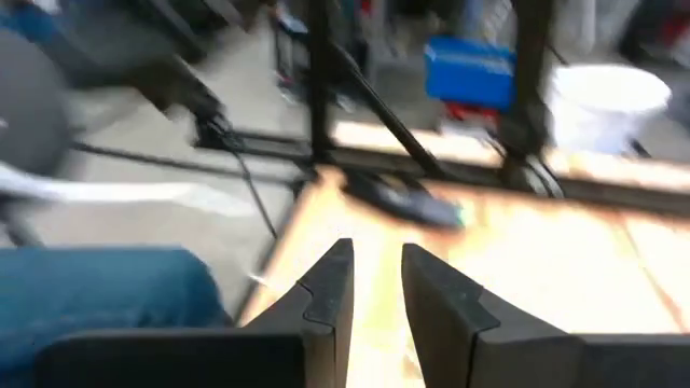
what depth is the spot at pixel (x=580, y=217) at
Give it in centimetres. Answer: 60cm.
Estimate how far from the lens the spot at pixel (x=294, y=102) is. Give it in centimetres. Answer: 264cm.
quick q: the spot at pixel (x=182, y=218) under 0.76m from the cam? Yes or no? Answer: No.
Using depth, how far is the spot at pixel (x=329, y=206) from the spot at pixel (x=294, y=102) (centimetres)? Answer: 219cm.
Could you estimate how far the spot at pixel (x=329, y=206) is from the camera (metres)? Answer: 0.60m.
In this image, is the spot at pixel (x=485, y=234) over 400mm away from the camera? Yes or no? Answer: Yes.
